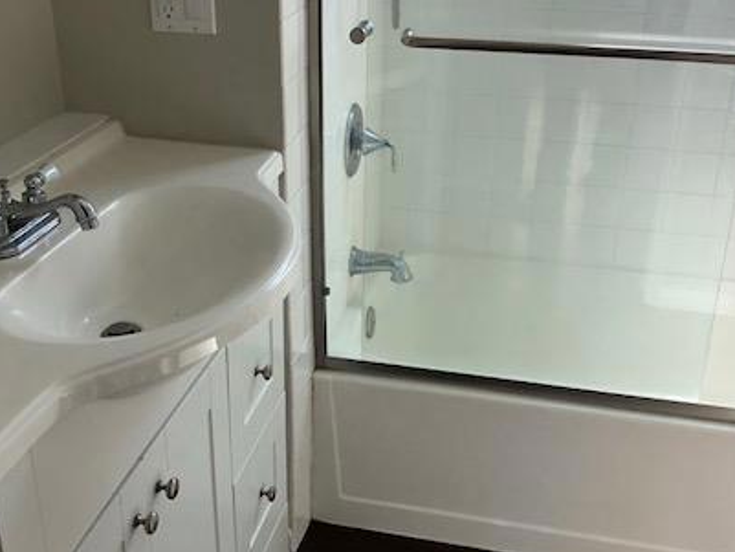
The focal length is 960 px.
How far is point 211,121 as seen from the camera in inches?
68.3

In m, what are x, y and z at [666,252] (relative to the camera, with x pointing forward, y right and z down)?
(2.42, 0.74, -0.06)

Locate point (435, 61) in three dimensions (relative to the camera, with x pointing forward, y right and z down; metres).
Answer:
(2.38, 0.17, -0.53)

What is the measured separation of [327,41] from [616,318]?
1.01 metres

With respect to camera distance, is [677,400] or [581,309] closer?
[677,400]

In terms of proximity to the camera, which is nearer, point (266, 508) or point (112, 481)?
point (112, 481)

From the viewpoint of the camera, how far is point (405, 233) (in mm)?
2481

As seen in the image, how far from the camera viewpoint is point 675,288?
7.75ft

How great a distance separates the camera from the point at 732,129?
7.74ft

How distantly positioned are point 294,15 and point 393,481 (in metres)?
1.03

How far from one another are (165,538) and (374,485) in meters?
0.85

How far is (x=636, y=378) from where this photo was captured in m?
2.10

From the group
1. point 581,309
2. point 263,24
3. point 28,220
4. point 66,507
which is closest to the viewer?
point 66,507

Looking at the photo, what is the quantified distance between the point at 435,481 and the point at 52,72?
3.77 ft

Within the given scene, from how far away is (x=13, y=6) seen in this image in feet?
5.30

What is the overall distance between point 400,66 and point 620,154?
0.61 meters

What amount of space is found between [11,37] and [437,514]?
1.31m

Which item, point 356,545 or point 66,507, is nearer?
point 66,507

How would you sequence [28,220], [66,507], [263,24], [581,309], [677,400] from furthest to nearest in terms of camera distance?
[581,309], [677,400], [263,24], [28,220], [66,507]

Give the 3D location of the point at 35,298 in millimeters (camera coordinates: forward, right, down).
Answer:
(1252, -435, 29)

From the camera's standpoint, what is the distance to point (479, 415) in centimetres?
201

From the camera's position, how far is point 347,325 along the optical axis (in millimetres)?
2173

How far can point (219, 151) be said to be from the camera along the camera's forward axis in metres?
1.71
